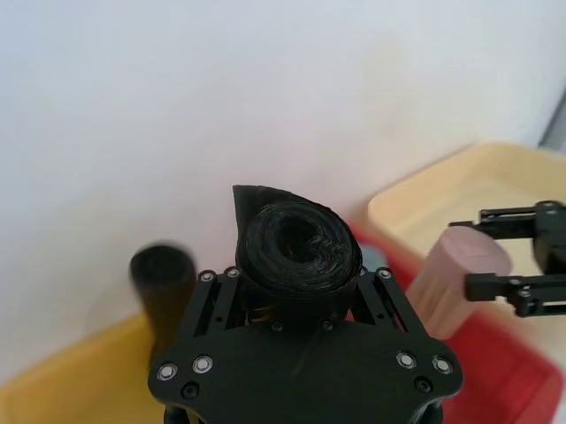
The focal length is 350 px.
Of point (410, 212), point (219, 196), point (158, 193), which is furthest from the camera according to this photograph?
point (410, 212)

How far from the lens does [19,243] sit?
209mm

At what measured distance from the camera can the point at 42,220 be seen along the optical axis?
212 mm

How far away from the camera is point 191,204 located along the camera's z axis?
0.282 m

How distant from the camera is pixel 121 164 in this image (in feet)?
0.752

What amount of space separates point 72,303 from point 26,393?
0.076 m

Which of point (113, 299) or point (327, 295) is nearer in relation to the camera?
point (327, 295)

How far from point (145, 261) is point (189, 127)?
99 mm

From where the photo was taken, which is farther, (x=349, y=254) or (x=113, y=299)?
(x=113, y=299)

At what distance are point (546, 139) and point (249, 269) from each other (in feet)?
3.187

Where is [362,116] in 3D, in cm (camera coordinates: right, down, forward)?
(8.6, -10.4, 37.3)

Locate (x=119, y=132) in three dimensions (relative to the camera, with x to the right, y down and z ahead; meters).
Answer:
(-0.103, -0.051, 0.219)

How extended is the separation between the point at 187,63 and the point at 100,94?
0.059m

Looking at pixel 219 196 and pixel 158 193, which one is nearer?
pixel 158 193

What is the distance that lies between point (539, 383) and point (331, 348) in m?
0.266

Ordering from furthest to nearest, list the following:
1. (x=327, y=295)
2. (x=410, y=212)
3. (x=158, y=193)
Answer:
1. (x=410, y=212)
2. (x=158, y=193)
3. (x=327, y=295)

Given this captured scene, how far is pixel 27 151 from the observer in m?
0.190

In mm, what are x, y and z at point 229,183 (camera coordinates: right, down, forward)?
(-45, -26, 298)

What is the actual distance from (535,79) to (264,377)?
30.04 inches

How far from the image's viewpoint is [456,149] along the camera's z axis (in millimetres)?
569

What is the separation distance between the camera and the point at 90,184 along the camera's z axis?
8.71 inches

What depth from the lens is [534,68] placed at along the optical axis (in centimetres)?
60.1

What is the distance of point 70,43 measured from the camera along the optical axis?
0.596 feet
